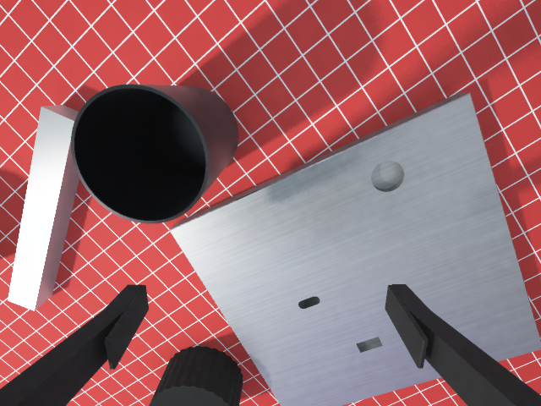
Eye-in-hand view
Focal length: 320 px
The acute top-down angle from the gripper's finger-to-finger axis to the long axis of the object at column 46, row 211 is 66°.
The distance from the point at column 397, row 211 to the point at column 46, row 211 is 19.4 centimetres.
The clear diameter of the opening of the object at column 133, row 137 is 4.7 centimetres.
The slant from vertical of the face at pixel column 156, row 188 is 0°.
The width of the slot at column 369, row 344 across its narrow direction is 0.8 centimetres.
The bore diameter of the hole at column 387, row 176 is 1.7 centimetres.
